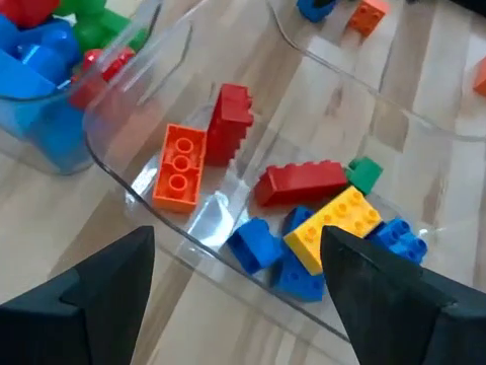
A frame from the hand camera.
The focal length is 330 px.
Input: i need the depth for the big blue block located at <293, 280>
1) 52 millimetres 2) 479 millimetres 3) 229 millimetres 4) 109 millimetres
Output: 3)
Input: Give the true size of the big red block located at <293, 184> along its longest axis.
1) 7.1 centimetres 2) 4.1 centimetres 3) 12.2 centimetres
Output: 1)
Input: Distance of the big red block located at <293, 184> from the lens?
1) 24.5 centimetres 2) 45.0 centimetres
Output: 1)
